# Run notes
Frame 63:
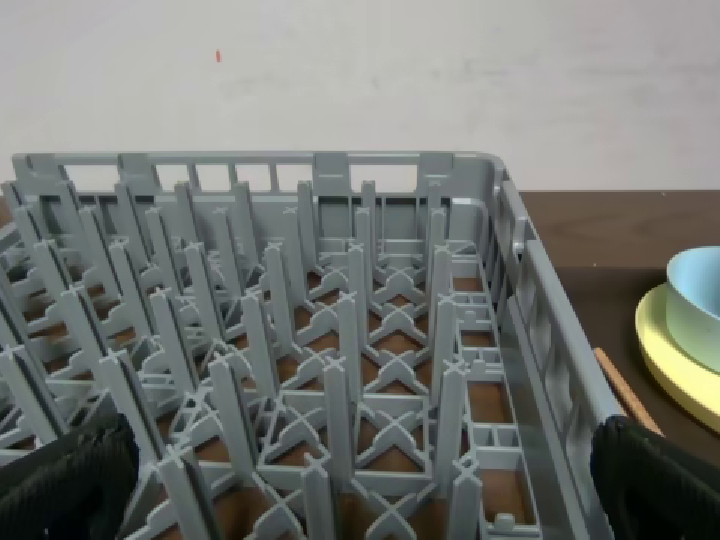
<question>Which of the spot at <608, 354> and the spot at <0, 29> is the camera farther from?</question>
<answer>My answer is the spot at <0, 29>.</answer>
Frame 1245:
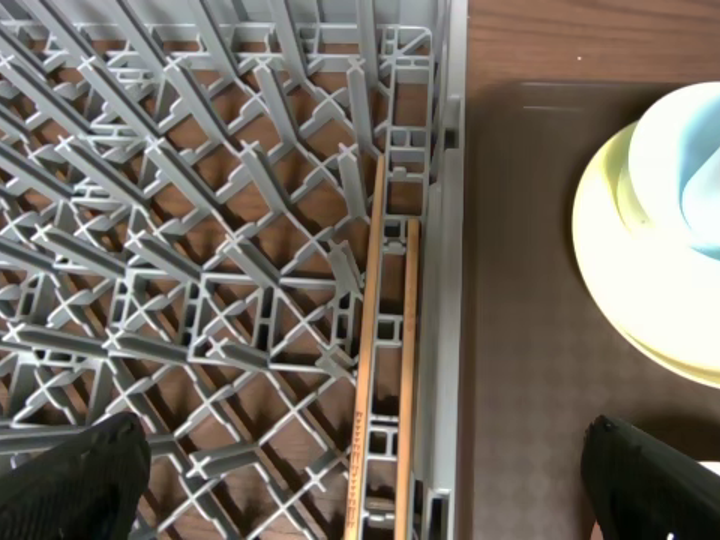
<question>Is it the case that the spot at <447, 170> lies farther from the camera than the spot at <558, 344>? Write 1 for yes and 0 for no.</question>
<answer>0</answer>
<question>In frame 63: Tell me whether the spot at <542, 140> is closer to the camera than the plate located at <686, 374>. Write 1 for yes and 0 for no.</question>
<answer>0</answer>
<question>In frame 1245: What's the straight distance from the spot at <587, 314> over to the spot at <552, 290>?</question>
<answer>Around 2.6 cm, point to point.</answer>
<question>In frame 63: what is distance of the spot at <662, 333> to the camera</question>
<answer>Close to 36.0 cm.</answer>
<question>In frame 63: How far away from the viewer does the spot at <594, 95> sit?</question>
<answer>Its depth is about 53.2 cm.</answer>
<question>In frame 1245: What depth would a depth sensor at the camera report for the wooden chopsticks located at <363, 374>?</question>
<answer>Close to 29.2 cm.</answer>
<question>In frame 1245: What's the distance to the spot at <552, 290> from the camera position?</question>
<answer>Estimated at 31.8 cm.</answer>
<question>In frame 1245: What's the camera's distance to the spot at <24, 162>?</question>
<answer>The depth is 30.3 cm.</answer>
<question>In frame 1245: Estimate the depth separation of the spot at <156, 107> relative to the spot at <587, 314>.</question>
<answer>5.9 cm, approximately.</answer>
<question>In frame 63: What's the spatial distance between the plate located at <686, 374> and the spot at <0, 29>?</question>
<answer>roughly 73.5 cm</answer>
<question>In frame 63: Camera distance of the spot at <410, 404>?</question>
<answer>I'd say 30.4 cm.</answer>
